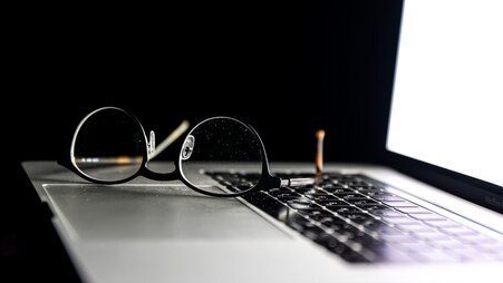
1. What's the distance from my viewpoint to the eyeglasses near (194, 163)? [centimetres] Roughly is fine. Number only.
73
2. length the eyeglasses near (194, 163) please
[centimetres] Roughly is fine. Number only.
14
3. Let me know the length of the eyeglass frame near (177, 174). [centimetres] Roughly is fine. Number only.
14
